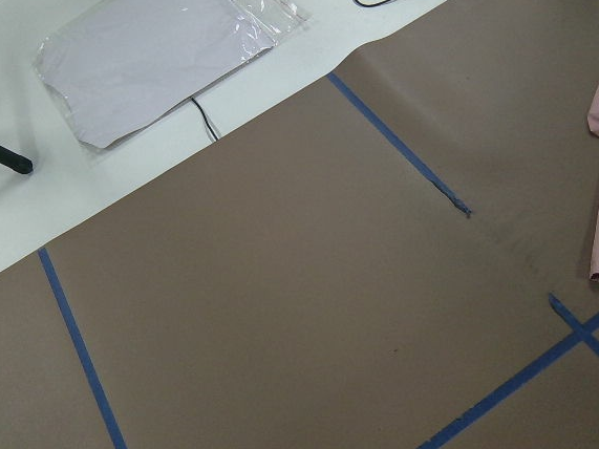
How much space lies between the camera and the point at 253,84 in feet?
2.499

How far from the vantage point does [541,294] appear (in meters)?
0.451

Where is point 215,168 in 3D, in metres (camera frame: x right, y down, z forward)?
(-0.098, -0.066, 0.573)

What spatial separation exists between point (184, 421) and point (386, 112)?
395mm

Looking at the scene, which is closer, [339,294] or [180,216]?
[339,294]

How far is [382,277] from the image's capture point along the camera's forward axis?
0.481m

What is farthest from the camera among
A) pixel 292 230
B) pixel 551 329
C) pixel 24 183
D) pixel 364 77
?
pixel 24 183

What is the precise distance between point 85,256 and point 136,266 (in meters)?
0.065

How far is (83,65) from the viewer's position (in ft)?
2.725

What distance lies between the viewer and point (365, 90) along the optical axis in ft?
1.939

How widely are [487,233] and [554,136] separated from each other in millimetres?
139

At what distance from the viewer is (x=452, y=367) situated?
433 mm

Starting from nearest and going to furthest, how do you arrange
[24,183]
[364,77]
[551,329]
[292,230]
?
[551,329] < [292,230] < [364,77] < [24,183]

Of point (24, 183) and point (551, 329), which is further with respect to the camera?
point (24, 183)

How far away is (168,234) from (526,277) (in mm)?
371

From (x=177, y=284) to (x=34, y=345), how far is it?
162mm

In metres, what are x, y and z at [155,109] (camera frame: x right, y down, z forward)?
(-0.224, -0.179, 0.764)

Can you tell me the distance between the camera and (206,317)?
49.1 centimetres

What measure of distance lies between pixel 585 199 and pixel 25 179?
0.750 metres

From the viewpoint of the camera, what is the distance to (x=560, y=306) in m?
0.444

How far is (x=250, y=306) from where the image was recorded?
0.489 m

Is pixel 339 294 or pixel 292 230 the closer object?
pixel 339 294

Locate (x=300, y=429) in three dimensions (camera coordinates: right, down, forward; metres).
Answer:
(0.001, 0.182, 0.429)
